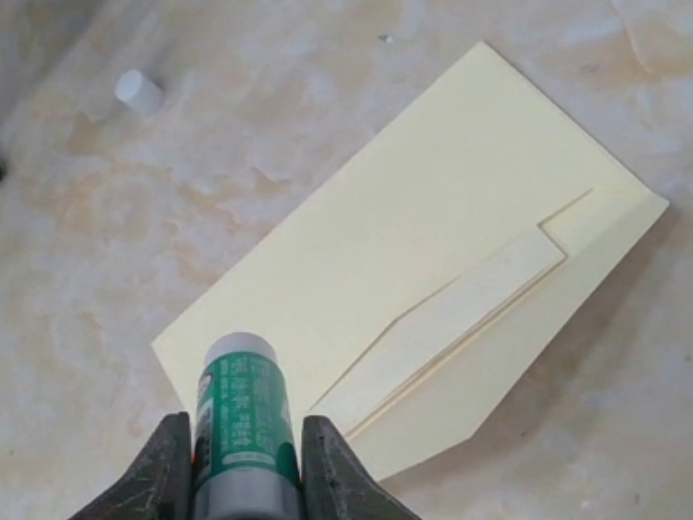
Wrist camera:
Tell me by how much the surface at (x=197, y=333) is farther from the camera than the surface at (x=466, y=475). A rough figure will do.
Around 78mm
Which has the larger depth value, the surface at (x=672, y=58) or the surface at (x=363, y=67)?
The surface at (x=363, y=67)
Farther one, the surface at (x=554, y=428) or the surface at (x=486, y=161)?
The surface at (x=486, y=161)
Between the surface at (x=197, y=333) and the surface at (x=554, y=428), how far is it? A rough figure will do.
Around 180mm
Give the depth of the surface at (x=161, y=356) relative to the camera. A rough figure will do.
Around 395mm
